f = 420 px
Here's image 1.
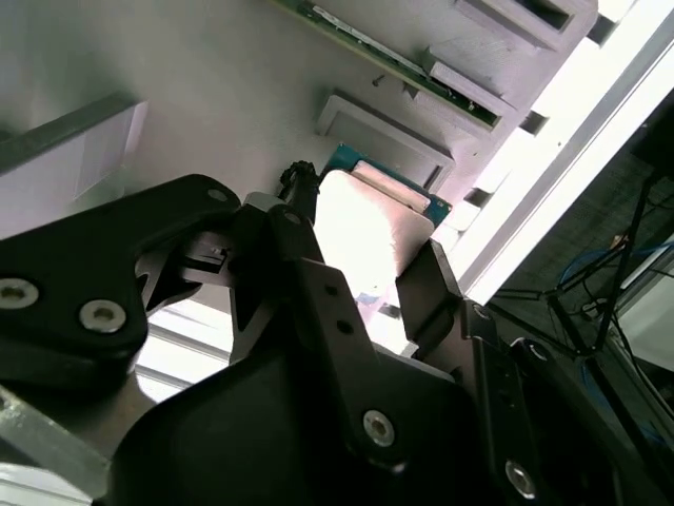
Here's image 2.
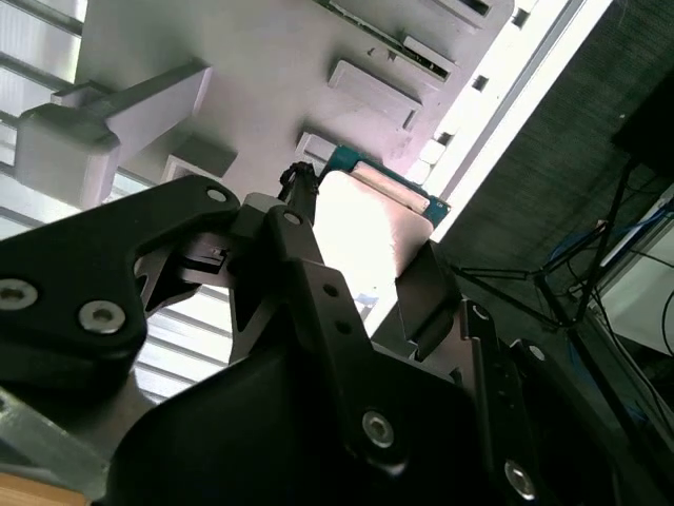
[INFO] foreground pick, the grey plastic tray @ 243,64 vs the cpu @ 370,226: The cpu
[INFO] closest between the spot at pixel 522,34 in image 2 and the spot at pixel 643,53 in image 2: The spot at pixel 522,34 in image 2
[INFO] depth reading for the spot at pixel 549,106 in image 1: 6.9 inches
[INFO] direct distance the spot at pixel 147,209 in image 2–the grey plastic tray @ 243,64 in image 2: 7.6 inches
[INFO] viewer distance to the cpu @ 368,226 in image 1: 5.6 inches
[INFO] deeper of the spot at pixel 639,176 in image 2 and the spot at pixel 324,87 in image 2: The spot at pixel 639,176 in image 2
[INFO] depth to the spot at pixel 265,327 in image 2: 3.7 inches
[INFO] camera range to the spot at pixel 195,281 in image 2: 4.1 inches
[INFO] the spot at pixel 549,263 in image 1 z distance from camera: 47.6 inches
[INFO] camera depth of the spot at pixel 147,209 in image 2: 3.5 inches
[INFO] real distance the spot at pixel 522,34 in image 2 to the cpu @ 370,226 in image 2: 7.2 inches
